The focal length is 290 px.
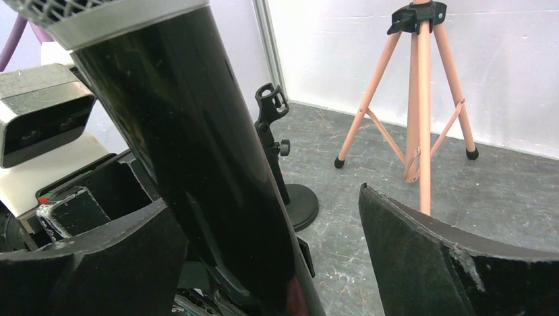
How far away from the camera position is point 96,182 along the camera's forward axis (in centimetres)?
16.1

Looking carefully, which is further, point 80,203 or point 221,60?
point 80,203

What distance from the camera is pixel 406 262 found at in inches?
3.74

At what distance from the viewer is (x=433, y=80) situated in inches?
24.05

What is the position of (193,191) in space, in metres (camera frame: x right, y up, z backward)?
(-0.024, -0.010, -0.082)

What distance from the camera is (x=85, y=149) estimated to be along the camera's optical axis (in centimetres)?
17.0

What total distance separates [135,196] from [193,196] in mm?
116

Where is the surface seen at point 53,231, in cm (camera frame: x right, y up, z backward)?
(-10.8, -3.5, -13.8)

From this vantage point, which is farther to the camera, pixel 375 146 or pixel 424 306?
pixel 375 146

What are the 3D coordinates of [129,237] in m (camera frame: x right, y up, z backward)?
(-0.044, -0.023, -0.085)

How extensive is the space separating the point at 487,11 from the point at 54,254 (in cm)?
64.6

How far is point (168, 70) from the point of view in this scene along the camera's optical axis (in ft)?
0.222

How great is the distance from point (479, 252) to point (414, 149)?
1.423 ft

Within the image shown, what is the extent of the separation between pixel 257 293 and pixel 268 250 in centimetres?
1.8

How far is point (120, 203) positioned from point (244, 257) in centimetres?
11.2

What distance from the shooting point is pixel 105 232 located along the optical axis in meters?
0.087

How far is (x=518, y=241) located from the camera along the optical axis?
15.67 inches

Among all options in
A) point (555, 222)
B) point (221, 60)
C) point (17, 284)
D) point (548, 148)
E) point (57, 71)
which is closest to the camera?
point (17, 284)

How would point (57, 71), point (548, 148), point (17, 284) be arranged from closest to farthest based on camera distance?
point (17, 284)
point (57, 71)
point (548, 148)

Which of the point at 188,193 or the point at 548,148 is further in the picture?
the point at 548,148

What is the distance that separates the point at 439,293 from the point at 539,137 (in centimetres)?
62.8

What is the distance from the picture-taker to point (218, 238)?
3.57 inches

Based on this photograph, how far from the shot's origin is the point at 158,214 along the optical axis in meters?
0.105
